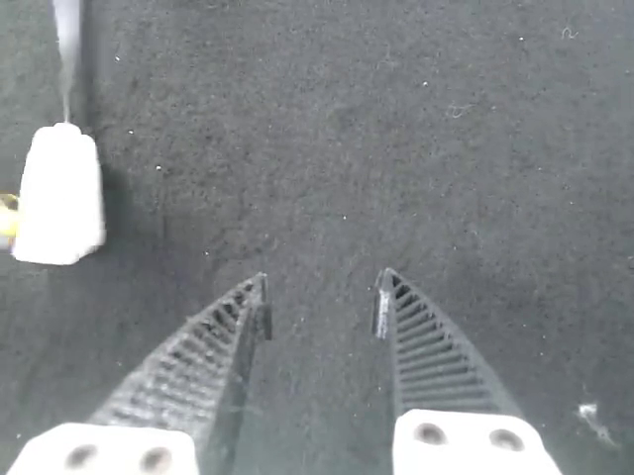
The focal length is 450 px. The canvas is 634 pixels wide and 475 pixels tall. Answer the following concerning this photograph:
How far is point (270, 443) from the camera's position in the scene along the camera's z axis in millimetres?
162

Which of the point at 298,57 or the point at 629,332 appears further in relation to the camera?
the point at 298,57

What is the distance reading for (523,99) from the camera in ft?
0.61

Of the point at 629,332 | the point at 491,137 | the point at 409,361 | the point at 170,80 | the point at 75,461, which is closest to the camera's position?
the point at 75,461

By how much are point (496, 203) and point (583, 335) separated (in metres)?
0.06

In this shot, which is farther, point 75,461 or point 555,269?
point 555,269

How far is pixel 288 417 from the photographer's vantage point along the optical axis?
164 mm

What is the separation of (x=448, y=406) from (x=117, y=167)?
0.556 feet

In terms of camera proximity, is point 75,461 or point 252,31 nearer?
point 75,461

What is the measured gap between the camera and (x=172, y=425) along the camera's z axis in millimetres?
81

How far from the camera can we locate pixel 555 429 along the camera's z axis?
0.15 metres

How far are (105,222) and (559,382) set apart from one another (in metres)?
0.19

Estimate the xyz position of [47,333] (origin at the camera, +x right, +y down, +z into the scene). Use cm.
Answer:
(-10.7, 4.2, 18.2)

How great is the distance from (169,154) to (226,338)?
0.389 ft

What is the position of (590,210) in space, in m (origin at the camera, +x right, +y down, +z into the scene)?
(0.106, -0.008, 0.172)

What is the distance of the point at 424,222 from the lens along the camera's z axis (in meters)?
0.18

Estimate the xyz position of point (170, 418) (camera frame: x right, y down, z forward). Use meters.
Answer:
(-0.026, 0.034, 0.082)

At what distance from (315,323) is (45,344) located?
0.359ft

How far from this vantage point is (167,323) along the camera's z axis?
17.8 cm

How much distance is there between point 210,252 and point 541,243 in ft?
0.42

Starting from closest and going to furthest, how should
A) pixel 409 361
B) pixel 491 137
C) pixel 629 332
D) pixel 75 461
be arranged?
pixel 75 461 < pixel 409 361 < pixel 629 332 < pixel 491 137

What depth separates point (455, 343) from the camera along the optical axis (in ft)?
0.33

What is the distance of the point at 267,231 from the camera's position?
183mm
